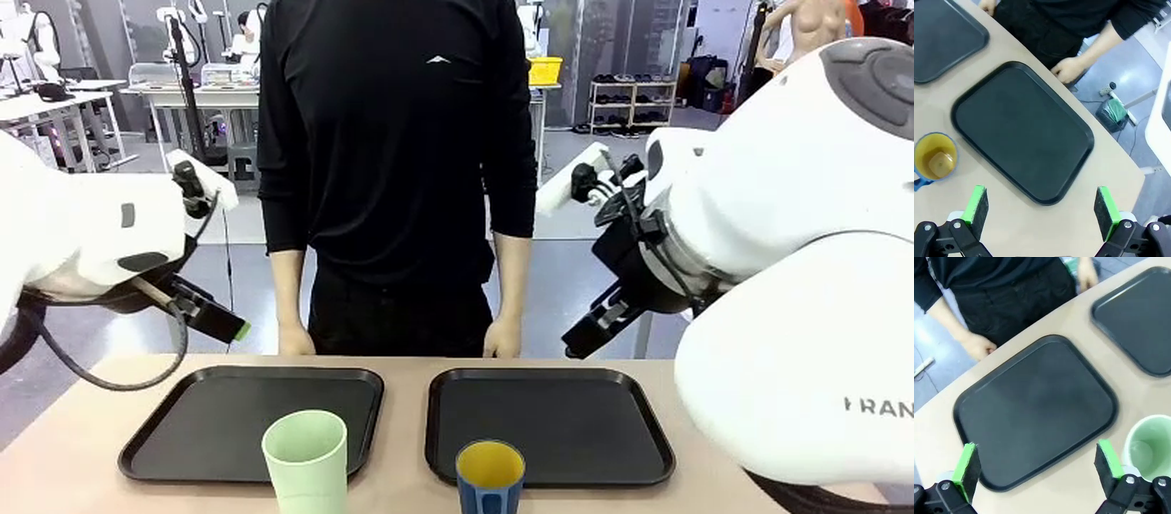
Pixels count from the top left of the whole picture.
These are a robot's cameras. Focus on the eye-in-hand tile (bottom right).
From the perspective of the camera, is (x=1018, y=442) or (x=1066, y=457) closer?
(x=1066, y=457)

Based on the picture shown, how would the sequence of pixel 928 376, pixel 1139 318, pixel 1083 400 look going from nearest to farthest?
pixel 1083 400 → pixel 1139 318 → pixel 928 376

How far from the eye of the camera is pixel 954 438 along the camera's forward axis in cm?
48.2

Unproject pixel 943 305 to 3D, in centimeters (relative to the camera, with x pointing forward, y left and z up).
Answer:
(51.8, 27.9, 22.9)

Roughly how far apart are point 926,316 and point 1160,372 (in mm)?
2597

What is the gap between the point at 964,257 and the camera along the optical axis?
39.4 cm

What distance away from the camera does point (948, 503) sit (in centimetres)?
7.6

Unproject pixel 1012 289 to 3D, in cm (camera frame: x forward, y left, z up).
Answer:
(51.5, 7.8, 25.5)

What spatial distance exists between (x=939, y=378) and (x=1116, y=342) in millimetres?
1710

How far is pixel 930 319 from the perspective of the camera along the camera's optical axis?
7.045 feet

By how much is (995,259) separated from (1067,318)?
0.236 meters

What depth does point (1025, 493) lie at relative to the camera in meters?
0.393

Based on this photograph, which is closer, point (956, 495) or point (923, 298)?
point (956, 495)

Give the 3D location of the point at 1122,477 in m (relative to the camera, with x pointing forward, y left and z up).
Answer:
(0.093, -0.041, -0.046)

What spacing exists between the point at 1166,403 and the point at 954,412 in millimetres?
492

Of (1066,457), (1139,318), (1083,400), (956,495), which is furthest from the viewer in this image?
(1139,318)

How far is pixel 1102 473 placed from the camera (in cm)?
11.6

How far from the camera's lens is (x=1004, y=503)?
0.394 metres

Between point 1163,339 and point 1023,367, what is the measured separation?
349mm

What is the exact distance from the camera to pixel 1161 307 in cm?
46.6

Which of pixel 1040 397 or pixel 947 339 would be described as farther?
pixel 947 339

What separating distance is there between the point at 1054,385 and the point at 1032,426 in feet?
0.334

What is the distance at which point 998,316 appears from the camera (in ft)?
1.874
